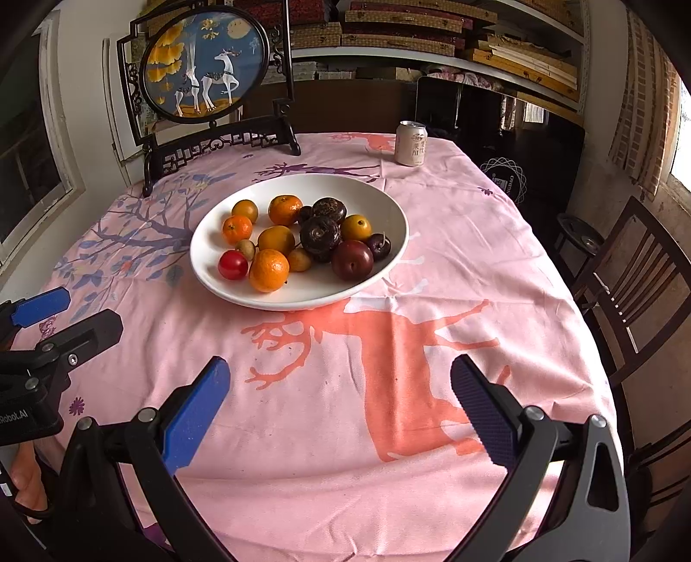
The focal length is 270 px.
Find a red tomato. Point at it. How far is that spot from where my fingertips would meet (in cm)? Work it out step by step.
Where the fingertips would meet: pixel (344, 355), depth ≈ 12.9 cm
Red tomato: pixel (233, 266), depth ≈ 25.4 cm
Ahead = object depth − fingertip depth = 25.4 − 12.9 = 12.5 cm
Right of the fingertips ≈ -11.1 cm
Down from the fingertips ≈ -5.3 cm
Straight-line distance = √(ahead² + right² + down²) = √(12.5² + (-11.1)² + (-5.3)²) = 17.5 cm
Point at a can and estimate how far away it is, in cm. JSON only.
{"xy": [411, 135], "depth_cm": 45.8}
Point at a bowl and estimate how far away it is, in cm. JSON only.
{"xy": [315, 287], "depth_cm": 26.3}
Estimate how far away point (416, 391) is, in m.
0.191
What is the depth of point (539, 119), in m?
0.832
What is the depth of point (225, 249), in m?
0.305
